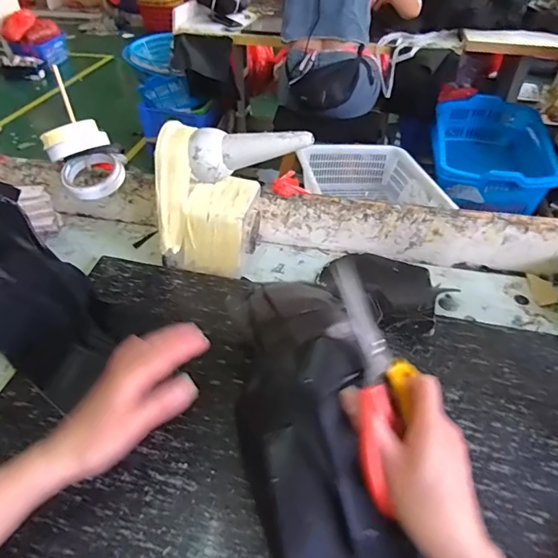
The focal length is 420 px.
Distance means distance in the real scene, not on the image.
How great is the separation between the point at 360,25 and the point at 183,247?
126.3 centimetres

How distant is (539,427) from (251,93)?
2254 millimetres

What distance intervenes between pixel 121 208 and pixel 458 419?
1.935 ft

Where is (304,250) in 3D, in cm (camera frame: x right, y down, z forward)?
(3.9, -5.0, 68.3)

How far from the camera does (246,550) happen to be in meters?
0.380

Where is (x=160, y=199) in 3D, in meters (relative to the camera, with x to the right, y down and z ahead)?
(-0.158, -0.107, 0.546)

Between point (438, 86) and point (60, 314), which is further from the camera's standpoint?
point (438, 86)

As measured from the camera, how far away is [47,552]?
1.220ft

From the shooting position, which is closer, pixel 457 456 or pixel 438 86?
pixel 457 456

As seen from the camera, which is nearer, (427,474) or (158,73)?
(427,474)

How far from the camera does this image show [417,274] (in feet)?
2.102

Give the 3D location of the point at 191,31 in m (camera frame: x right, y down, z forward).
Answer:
(-0.381, -1.083, 1.740)

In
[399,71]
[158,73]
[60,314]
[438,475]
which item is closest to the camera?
[438,475]

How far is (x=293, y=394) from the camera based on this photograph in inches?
14.93

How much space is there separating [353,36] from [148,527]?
5.104 feet

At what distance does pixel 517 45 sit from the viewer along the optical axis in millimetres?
1599

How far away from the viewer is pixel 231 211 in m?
0.553

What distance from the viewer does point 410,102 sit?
177.9 centimetres

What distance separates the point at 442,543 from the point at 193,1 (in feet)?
7.148

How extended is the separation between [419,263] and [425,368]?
0.209 metres

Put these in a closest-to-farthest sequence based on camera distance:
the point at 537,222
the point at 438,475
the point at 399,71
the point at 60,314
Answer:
the point at 438,475 → the point at 60,314 → the point at 537,222 → the point at 399,71

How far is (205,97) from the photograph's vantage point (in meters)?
2.089

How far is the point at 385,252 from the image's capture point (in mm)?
678
